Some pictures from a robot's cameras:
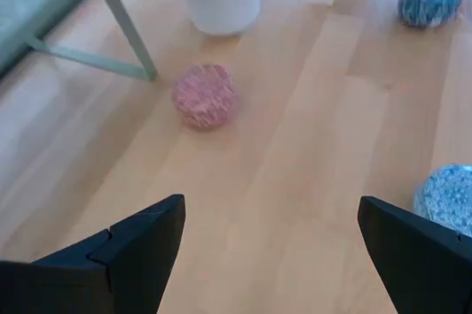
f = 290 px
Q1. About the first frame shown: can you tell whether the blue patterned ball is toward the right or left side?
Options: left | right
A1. right

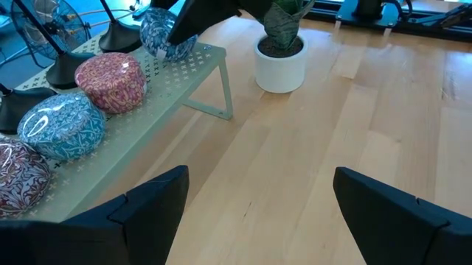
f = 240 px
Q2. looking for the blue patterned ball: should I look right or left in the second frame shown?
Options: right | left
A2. left

